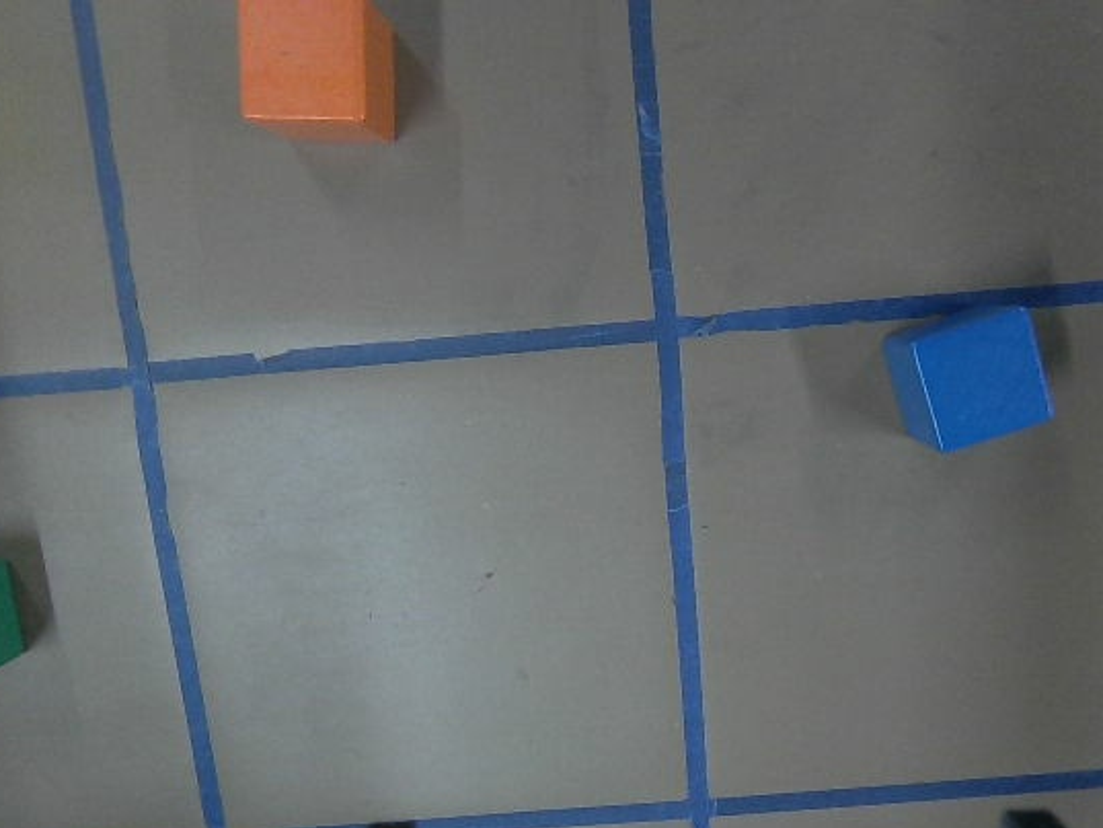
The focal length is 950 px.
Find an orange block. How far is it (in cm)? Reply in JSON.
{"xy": [315, 56], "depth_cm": 36.7}
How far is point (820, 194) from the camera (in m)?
0.423
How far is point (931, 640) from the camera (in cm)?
46.2
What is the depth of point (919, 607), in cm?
45.8
